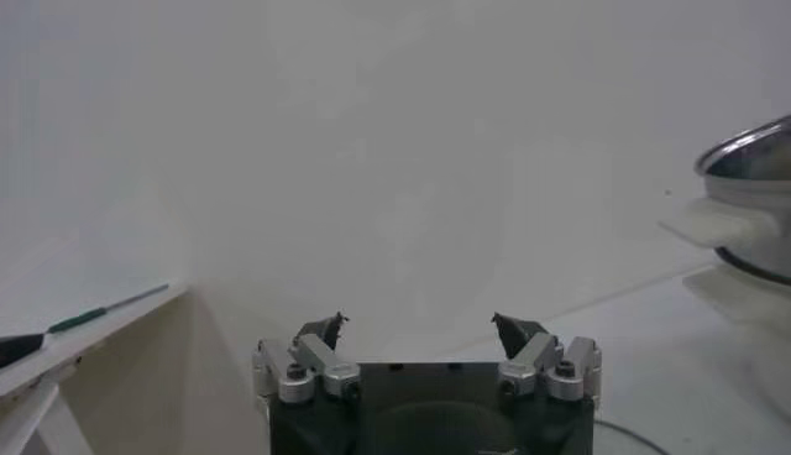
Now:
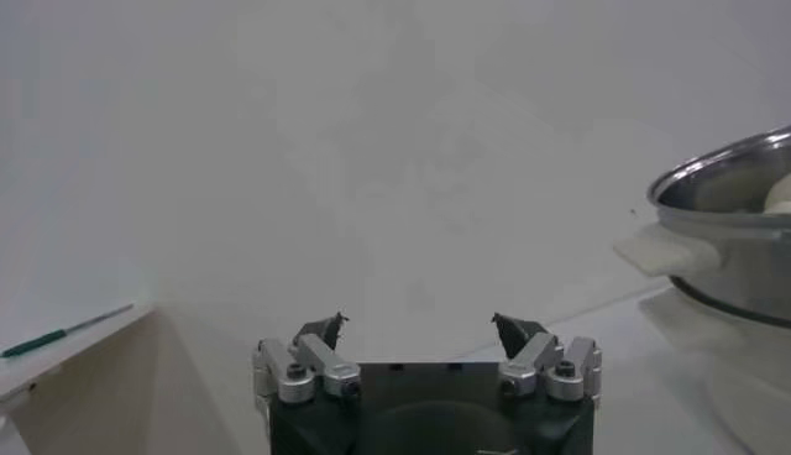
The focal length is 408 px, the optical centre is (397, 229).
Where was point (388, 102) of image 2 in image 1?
[419, 80]
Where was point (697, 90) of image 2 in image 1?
[741, 64]
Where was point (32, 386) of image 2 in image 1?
[78, 359]
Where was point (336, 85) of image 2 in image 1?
[366, 65]
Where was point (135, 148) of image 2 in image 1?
[168, 130]
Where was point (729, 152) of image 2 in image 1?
[781, 126]
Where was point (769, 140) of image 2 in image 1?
out of view
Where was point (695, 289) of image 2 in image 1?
[745, 263]
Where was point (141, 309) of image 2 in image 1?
[175, 290]
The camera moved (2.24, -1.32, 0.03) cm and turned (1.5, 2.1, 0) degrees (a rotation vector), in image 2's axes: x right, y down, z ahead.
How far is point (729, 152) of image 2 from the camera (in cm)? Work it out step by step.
In image 1: (781, 126)
Lens distortion: small
Without the rotation = (781, 126) rotated by (-1.5, -2.1, 0) degrees = (752, 140)
Disparity in x = 752 − 729 = 23 px
Pixels from centre = 752 − 397 = 355 px
Depth = (focal length × move right − pixels from centre × move ahead) / disparity = (408 × 2.24 − 355 × 0.03) / 23 = (913.92 − 10.65) / 23 = 903.27 / 23 = 39.3 cm
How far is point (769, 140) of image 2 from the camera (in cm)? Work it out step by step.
In image 1: out of view, so can't triangulate
Depth ≈ 38.3 cm
